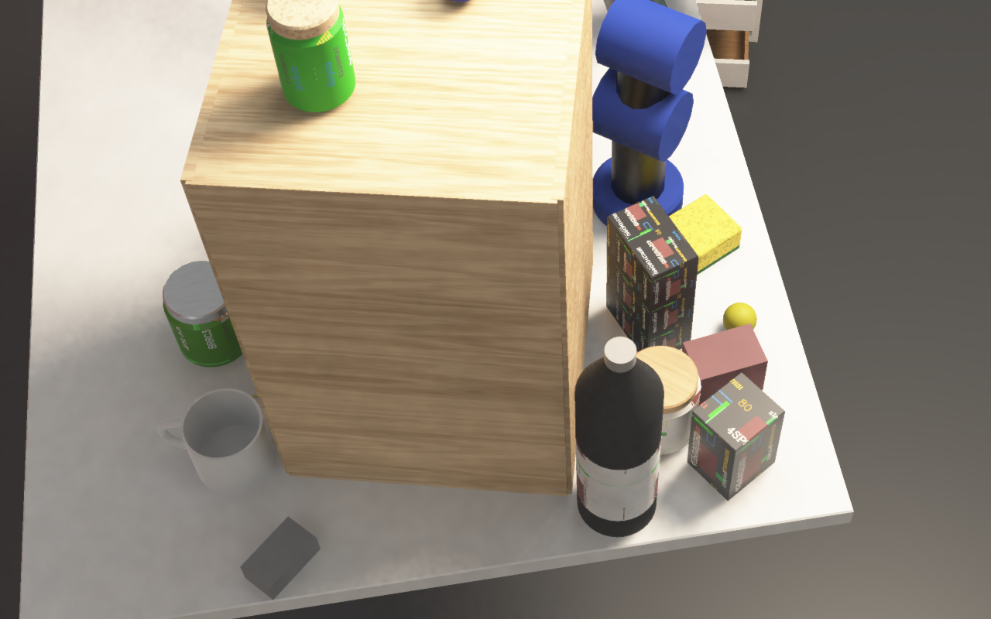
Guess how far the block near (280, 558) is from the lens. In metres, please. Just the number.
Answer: 1.63
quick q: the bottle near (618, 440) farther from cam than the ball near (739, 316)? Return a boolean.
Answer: False
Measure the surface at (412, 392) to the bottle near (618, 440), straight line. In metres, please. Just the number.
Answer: 0.22
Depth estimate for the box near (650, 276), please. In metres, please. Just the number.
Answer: 1.63
